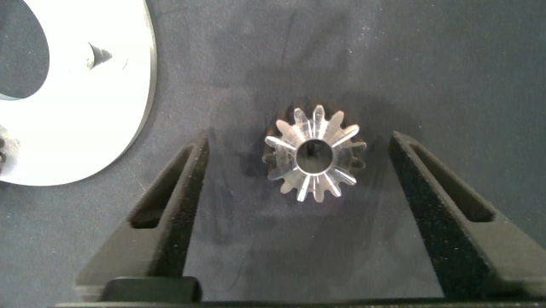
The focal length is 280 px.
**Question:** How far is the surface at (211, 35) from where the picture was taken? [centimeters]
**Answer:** Roughly 12.2 centimeters from the viewpoint.

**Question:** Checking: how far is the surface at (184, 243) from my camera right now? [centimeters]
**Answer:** Approximately 8.8 centimeters.

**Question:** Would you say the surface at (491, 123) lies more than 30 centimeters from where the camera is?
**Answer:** No

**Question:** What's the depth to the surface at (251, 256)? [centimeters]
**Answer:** Roughly 16.2 centimeters.

